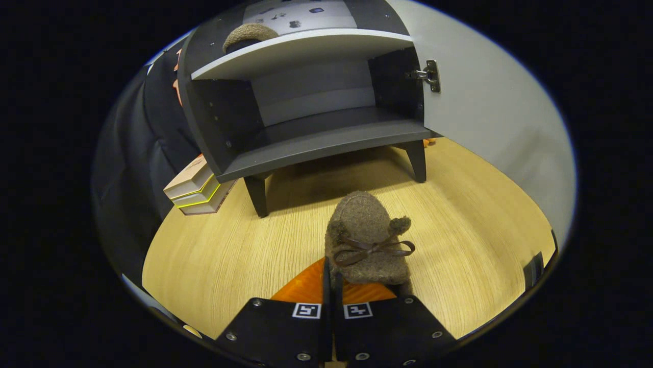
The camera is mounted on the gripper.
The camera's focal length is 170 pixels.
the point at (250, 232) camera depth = 260 mm
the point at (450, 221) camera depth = 192 mm
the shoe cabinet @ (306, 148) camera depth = 206 mm
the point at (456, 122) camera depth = 142 mm
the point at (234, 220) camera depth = 295 mm
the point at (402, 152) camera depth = 367 mm
